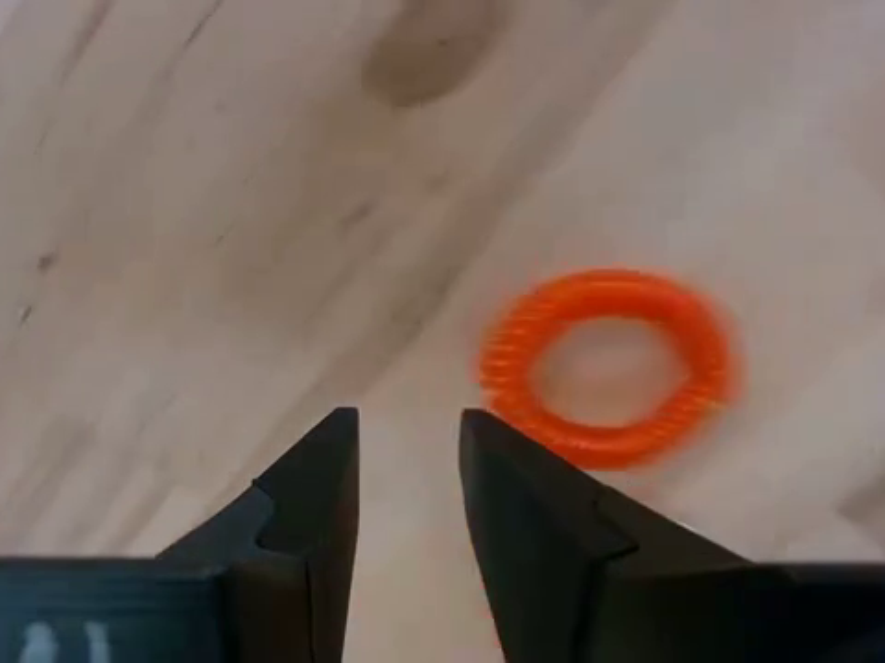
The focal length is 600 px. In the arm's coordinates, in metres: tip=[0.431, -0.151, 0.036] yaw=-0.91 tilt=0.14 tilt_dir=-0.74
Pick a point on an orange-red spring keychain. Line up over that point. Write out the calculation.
Orange-red spring keychain: pixel (601, 293)
Spot straight below the gripper: (394, 384)
Gap right in the image ≈ 0.041 m
Gap up in the image ≈ 0.022 m
Image right, in the arm's axes = (cos(yaw), sin(yaw)) = (cos(-0.91), sin(-0.91)) = (0.614, -0.790)
Image up, in the arm's axes = (-sin(yaw), cos(yaw)) = (0.790, 0.614)
Move = gap right * image right + gap up * image up = 0.041 * (0.614, -0.790) + 0.022 * (0.790, 0.614) = (0.043, -0.019) m
New position = tip + move = (0.431, -0.151) + (0.043, -0.019) = (0.474, -0.170) m
Distance to move = sqrt(0.043^2 + (-0.019)^2) = 0.047 m
Lined up already (within 0.02 m)? 0.047 >= 0.02, so no
